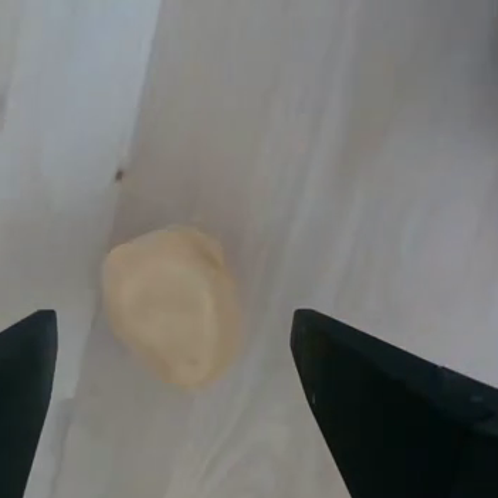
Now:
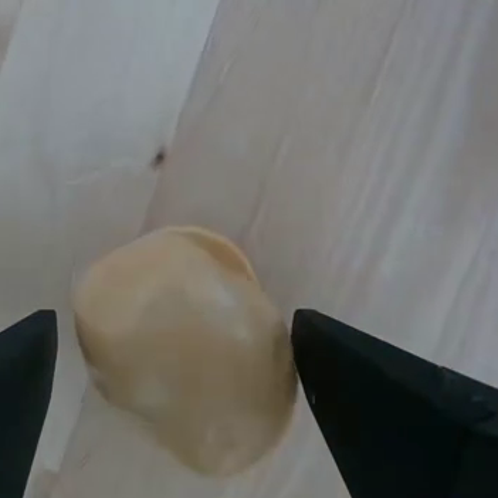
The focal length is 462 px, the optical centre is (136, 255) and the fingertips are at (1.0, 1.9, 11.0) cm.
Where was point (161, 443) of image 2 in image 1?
[150, 362]
